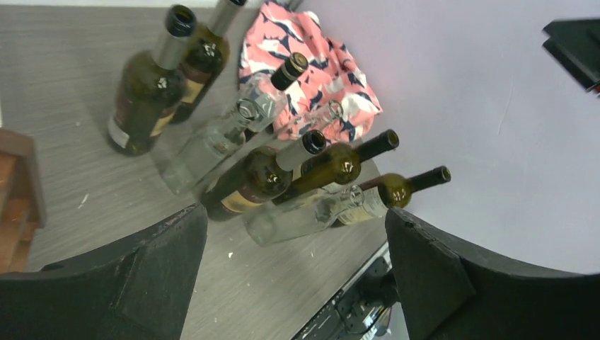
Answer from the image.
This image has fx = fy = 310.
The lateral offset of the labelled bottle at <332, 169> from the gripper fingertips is 6 centimetres to the right.
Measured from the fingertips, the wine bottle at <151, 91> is 29 centimetres away.
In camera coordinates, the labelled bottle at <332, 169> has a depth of 50 centimetres.
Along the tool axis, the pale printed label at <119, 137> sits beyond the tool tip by 24 centimetres.
